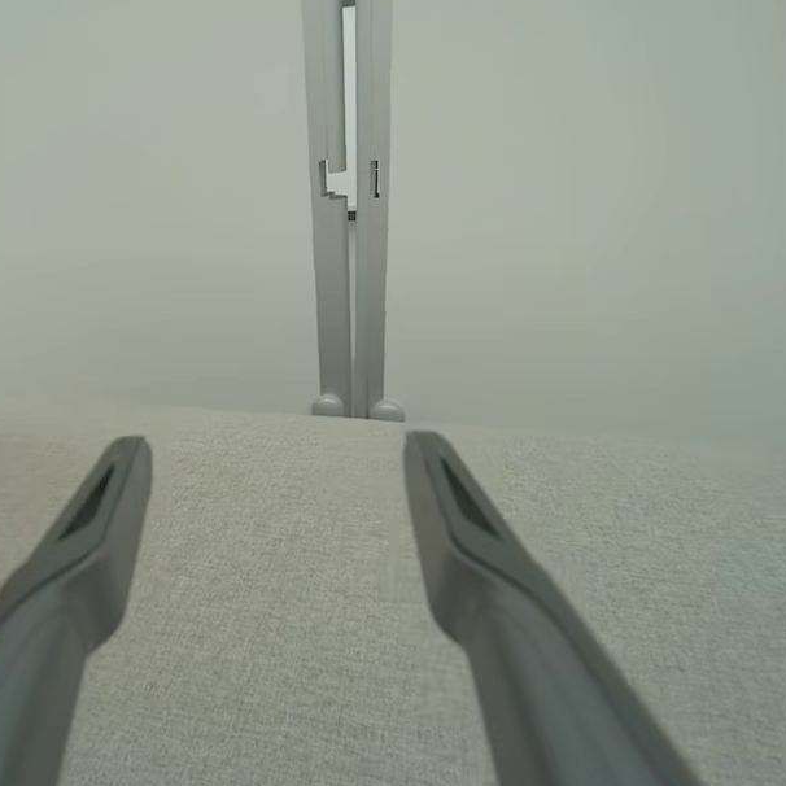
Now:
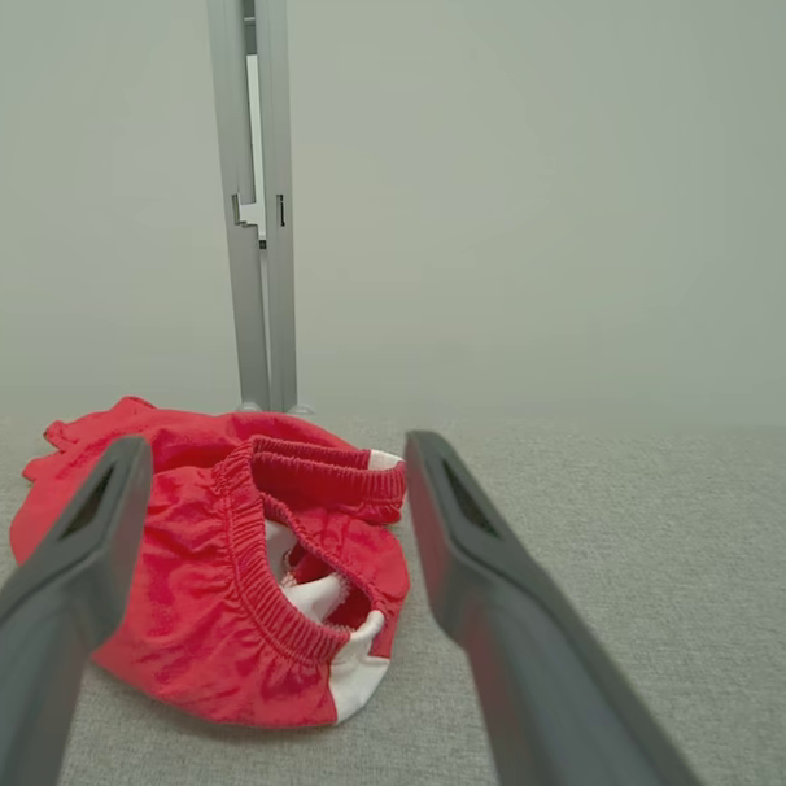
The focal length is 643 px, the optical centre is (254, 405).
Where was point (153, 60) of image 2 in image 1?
[235, 6]
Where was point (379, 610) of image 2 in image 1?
hidden
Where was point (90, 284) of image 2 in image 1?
[159, 261]
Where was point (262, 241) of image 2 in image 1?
[352, 213]
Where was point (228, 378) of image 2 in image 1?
[307, 367]
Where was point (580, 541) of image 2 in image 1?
out of view
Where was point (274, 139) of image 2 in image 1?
[371, 97]
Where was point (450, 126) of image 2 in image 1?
[586, 80]
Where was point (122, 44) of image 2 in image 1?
out of view
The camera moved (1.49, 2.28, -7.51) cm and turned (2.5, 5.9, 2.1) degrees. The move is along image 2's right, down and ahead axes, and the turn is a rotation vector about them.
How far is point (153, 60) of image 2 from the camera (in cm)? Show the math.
Same point in image 1: (235, 6)
Lens distortion: small
Without the rotation = (235, 6) rotated by (-2.5, -5.9, -2.1) degrees = (156, 42)
Shift in y = 42 - 60 = -18 px
Pixels from centre = 42 - 405 = -363 px
Depth = (focal length · move down - pixels from centre · move ahead) / shift = (643 · 2.28 - (-363) · (-7.51)) / (-18) = (1466.04 - 2726.13) / (-18) = -1260.09 / (-18) = 70.0 cm
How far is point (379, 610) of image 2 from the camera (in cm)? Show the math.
Same point in image 1: hidden, so can't triangulate
Depth ≈ 25.4 cm
